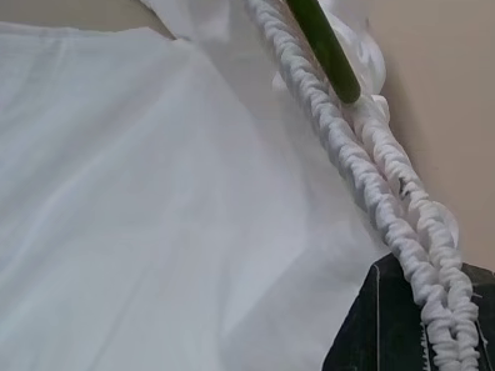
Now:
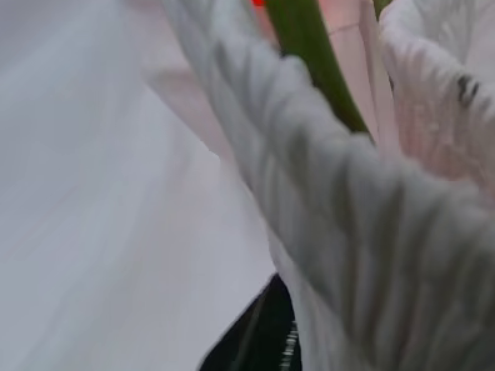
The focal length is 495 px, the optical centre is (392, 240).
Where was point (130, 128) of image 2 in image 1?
[156, 183]
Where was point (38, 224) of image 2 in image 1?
[98, 249]
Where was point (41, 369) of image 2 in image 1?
[104, 338]
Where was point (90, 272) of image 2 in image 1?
[135, 272]
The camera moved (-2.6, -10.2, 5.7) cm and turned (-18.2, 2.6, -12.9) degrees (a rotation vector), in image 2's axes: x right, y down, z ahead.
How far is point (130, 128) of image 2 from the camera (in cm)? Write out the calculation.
Same point in image 1: (156, 183)
Lens distortion: small
Corrected for the turn = (156, 183) rotated by (18.2, -2.6, 12.9) degrees = (139, -55)
Parallax in y = -55 - 128 = -183 px
Pixels from centre = -55 - 240 = -295 px
Depth = (focal length * move down - pixels from centre * move ahead) / parallax = (495 * (-10.2) - (-295) * 5.7) / (-183) = (-5049 - (-1681.5)) / (-183) = -3367.5 / (-183) = 18.4 cm
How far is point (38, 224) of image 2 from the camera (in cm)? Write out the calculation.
Same point in image 1: (98, 249)
Lens distortion: too large to triangulate
Estimated depth ≈ 17.3 cm
